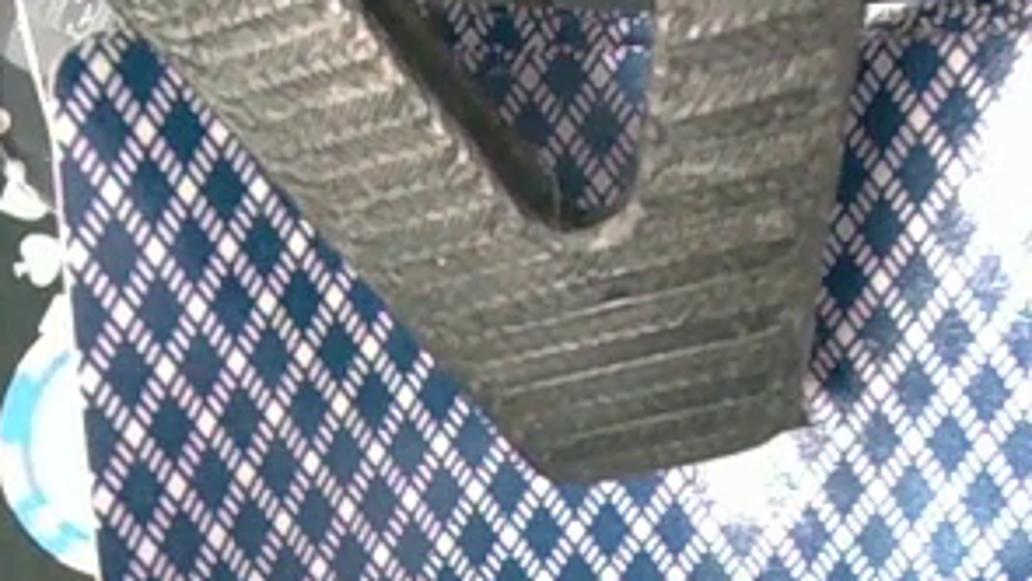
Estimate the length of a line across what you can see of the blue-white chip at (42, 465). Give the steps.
True size ≈ 3.0 cm
Opposite edges: (29, 347), (53, 555)
Size in the image = √((53 - 29)² + (555 - 347)²) = 209 px
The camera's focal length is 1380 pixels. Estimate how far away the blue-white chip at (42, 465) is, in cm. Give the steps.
Depth = focal length × true size / size in the image = 1380 × 3.0 / 209 = 19.8 cm
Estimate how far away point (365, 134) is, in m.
0.065
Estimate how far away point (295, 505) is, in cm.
7.4
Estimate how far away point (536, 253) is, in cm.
6.7
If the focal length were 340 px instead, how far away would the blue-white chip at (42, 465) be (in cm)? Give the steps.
Depth = focal length × true size / size in the image = 340 × 3.0 / 209 = 4.9 cm
